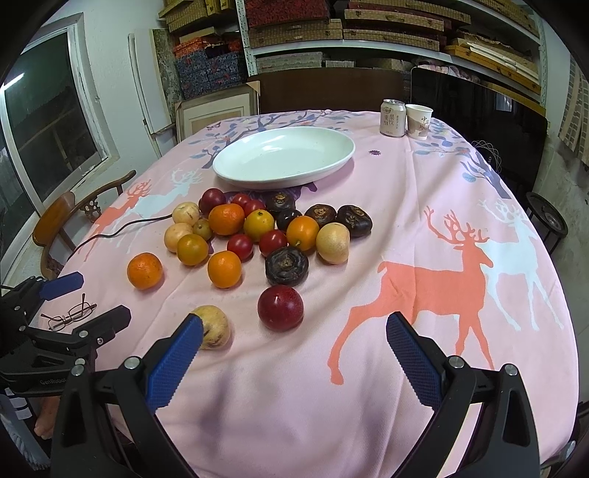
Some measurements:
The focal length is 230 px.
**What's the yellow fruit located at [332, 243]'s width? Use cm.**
3.3 centimetres

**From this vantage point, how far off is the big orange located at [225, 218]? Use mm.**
259 millimetres

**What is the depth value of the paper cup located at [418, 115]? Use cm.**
41.3 centimetres

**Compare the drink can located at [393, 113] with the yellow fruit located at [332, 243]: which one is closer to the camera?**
the yellow fruit

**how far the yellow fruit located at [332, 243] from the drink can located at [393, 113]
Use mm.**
429 millimetres

